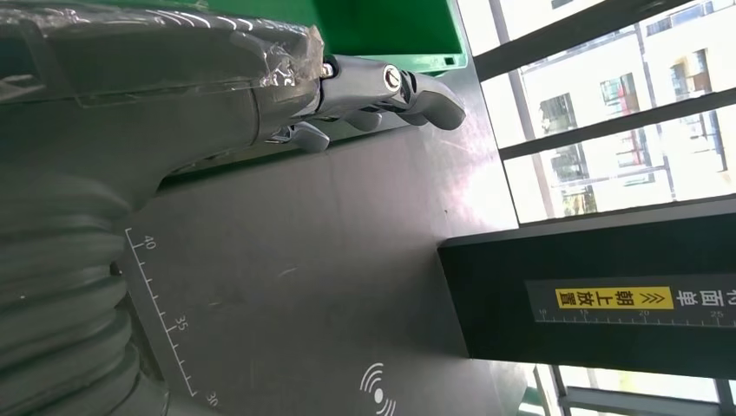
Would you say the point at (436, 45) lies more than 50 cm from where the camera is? nope
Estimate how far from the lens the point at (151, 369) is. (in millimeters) That's 181 mm.
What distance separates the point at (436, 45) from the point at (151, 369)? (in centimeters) The distance is about 35.2 cm.
